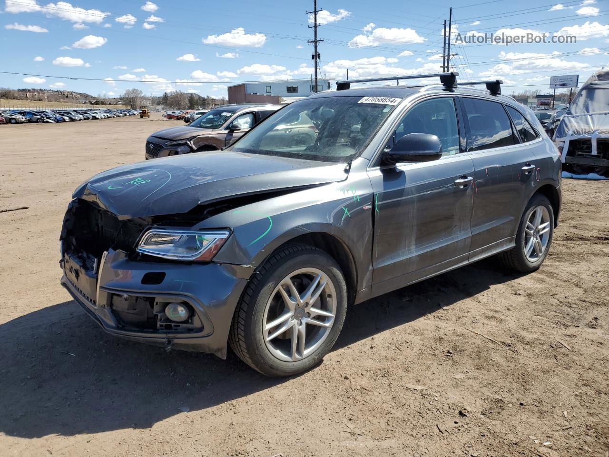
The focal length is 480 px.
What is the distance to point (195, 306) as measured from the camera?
2.63 metres

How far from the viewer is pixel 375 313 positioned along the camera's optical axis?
4.13m

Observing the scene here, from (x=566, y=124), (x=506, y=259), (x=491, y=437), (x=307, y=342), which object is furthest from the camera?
(x=566, y=124)

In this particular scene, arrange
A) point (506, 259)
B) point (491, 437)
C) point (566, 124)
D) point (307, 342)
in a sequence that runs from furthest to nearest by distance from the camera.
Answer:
point (566, 124), point (506, 259), point (307, 342), point (491, 437)

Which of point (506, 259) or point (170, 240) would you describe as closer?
point (170, 240)

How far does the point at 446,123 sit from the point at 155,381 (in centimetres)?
297

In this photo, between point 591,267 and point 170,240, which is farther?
point 591,267

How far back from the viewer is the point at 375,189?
3346mm

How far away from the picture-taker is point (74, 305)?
413 centimetres

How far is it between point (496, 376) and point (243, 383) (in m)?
1.64

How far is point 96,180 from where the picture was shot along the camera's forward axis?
3385 mm

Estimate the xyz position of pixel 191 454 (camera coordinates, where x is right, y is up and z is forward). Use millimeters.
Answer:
(-571, -1138, 2439)

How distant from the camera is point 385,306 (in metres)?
4.26

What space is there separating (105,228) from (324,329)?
5.23ft

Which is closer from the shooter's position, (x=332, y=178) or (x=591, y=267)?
(x=332, y=178)

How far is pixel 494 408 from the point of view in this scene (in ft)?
9.25

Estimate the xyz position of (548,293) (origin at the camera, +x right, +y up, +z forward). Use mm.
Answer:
(2303, -612, 4570)

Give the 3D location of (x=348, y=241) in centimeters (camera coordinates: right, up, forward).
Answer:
(29, -8, 320)

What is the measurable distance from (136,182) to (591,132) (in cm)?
1182

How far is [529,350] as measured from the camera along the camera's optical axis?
3504 millimetres

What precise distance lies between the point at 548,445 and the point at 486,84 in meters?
3.38

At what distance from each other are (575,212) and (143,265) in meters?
7.66

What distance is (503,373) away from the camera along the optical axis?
10.5ft
